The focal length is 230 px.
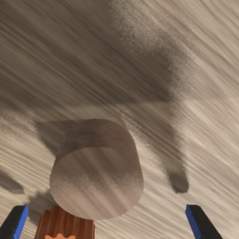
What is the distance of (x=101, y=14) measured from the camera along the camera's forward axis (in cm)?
8.9

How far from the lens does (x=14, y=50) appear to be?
9.2cm

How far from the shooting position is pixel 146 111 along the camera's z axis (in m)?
0.108

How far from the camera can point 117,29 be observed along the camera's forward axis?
91 mm

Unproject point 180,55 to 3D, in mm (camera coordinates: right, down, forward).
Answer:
(25, -26, 98)

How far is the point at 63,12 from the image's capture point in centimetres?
8.7

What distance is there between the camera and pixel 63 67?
96 millimetres

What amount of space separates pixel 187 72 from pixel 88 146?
0.173ft

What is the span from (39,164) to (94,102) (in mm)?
46

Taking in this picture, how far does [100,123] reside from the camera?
0.103 metres

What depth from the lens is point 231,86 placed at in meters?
0.105

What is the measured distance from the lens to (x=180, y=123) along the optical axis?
0.111 metres

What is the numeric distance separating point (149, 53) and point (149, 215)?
0.308 ft

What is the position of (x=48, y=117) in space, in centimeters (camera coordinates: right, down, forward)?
(-3.3, -0.1, 10.6)

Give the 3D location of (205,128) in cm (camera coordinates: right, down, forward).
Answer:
(4.1, 0.4, 11.3)
